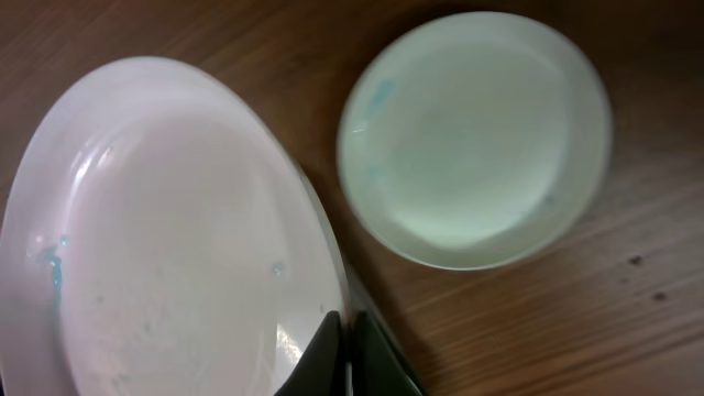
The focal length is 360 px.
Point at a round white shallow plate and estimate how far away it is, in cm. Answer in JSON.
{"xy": [475, 128], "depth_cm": 26.3}
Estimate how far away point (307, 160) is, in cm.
29.0
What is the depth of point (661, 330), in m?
0.30
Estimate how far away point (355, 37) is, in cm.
25.9
